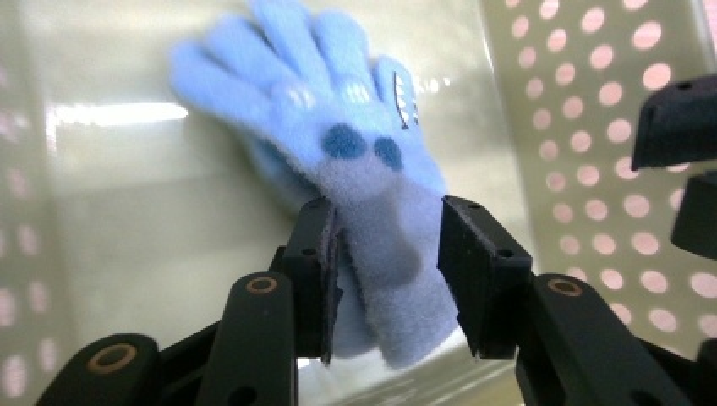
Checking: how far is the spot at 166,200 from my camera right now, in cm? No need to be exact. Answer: 13
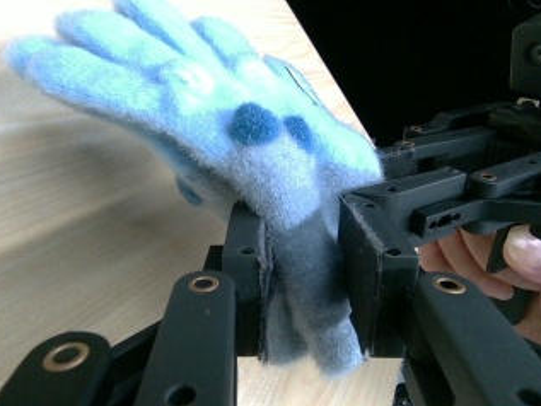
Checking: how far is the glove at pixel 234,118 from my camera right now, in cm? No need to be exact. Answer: 9
